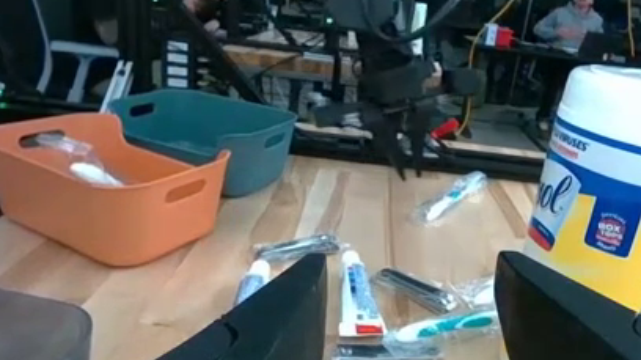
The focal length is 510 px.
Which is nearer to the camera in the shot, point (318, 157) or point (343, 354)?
point (343, 354)

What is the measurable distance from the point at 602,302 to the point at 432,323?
0.31 meters

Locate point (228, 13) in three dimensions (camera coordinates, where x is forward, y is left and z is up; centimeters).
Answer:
(199.1, 33.9, 62.7)

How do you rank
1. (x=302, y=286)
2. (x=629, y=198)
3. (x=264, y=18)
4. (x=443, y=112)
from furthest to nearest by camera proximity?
(x=264, y=18)
(x=443, y=112)
(x=629, y=198)
(x=302, y=286)

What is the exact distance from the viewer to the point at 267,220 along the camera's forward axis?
549 millimetres

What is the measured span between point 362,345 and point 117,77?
0.55 m

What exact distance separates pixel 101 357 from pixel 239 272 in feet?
0.44

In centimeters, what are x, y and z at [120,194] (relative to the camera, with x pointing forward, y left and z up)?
(40.5, 15.1, -1.1)

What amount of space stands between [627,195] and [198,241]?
37.1 cm

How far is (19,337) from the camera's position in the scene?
9.31 inches

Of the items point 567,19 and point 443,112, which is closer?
point 443,112

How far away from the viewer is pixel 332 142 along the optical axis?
0.78 m

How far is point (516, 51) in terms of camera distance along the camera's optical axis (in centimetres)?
363.2

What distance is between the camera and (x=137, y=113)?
2.209 ft

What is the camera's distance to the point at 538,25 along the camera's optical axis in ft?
12.07

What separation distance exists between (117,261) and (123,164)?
0.17 meters

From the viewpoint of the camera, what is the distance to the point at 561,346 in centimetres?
7.3

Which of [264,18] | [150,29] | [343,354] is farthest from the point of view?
[264,18]

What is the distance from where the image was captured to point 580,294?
7.8cm

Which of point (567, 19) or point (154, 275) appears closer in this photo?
point (154, 275)

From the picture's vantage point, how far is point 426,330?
36.6 centimetres

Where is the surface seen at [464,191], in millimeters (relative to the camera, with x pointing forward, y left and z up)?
(650, -189, -15)

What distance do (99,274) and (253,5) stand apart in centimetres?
181.2
